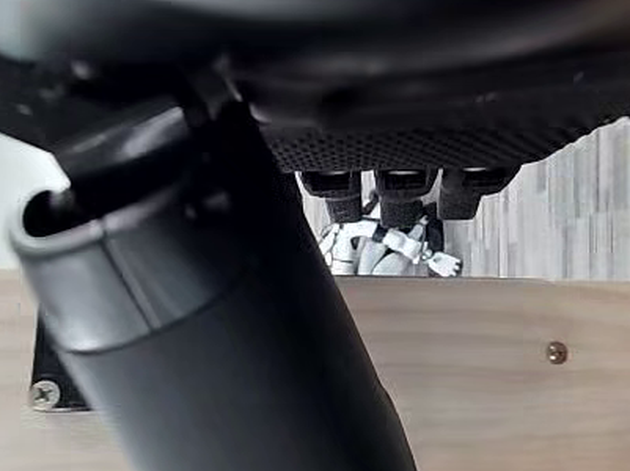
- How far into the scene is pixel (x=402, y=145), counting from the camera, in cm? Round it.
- 7 cm
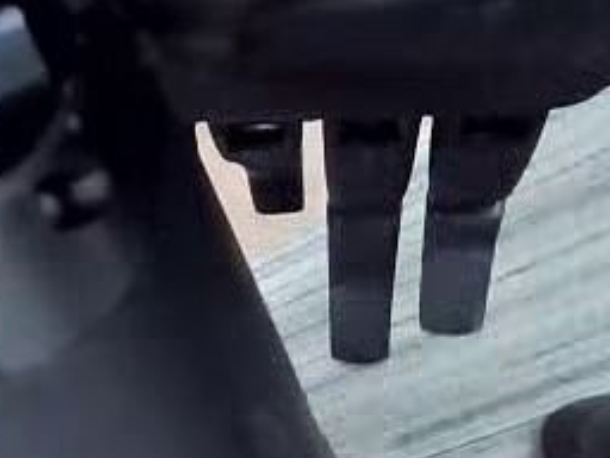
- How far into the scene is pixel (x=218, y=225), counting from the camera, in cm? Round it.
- 7 cm
